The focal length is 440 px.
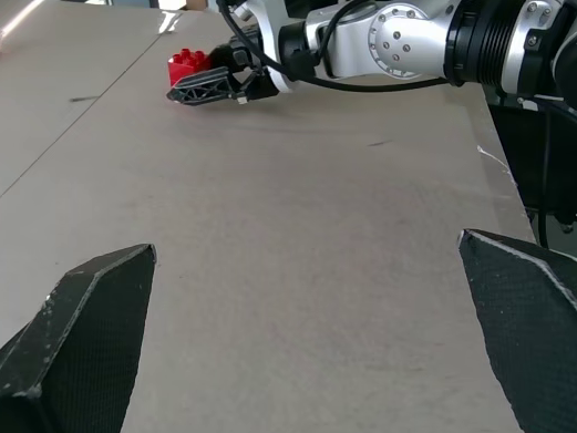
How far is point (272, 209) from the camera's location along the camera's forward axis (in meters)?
0.323

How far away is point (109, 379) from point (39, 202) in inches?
11.82

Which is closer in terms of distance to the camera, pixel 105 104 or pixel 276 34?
pixel 276 34

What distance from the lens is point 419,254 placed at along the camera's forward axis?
0.292 meters

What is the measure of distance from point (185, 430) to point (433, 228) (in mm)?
208

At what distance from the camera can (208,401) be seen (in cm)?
21.2

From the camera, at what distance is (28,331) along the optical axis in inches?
2.45

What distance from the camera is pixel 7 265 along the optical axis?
27.6 cm

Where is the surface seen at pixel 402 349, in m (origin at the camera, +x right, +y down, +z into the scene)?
(0.062, 0.073, 0.238)

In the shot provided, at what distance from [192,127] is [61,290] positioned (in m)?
0.350

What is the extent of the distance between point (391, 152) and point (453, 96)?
0.416 feet

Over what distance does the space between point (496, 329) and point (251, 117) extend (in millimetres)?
358

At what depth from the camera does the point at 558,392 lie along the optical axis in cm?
6.9

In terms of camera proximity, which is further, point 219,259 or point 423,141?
point 423,141

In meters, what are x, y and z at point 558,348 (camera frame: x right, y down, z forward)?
(0.043, 0.021, 0.069)

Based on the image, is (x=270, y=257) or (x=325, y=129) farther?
(x=325, y=129)

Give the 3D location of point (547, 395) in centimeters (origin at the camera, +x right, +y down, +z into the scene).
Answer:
(4.3, 3.0, 7.2)

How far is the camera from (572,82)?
10.56 inches

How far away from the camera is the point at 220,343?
236 millimetres

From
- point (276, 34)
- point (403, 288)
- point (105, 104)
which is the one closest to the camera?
point (403, 288)

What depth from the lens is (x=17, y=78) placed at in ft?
1.581

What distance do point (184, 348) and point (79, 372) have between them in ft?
0.588

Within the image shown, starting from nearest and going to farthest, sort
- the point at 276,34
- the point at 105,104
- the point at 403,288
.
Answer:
the point at 403,288
the point at 276,34
the point at 105,104
